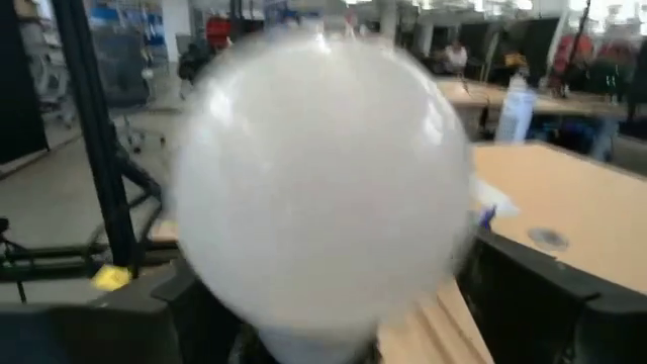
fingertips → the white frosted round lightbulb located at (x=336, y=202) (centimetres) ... 4.9
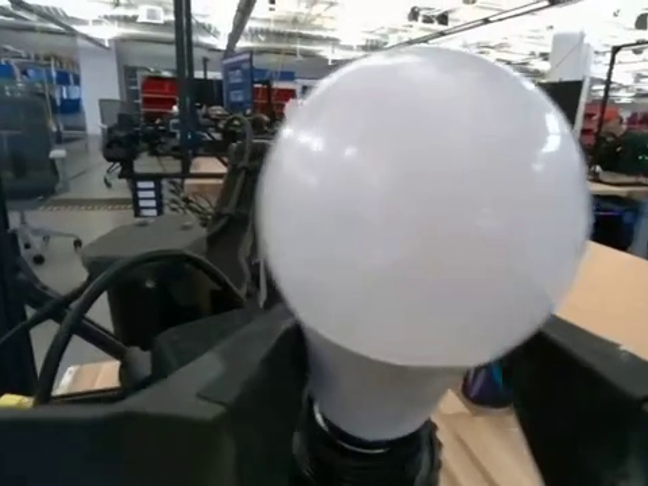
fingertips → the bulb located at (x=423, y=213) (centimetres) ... 5.1
